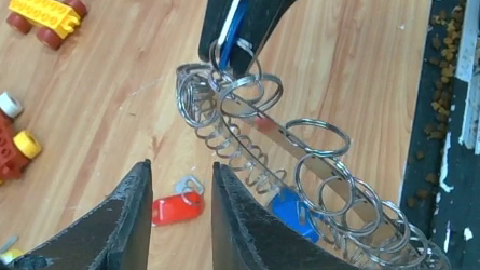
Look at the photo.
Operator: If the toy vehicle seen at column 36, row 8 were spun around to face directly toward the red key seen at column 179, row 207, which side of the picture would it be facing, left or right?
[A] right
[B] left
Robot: [A] right
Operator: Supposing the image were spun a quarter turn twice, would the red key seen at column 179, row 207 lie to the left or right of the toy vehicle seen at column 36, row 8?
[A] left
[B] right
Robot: [A] left
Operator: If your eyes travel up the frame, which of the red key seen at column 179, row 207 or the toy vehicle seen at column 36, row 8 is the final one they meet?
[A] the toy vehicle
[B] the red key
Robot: [A] the toy vehicle
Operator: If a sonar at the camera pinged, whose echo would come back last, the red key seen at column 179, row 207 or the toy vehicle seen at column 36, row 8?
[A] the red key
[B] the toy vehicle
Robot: [B] the toy vehicle
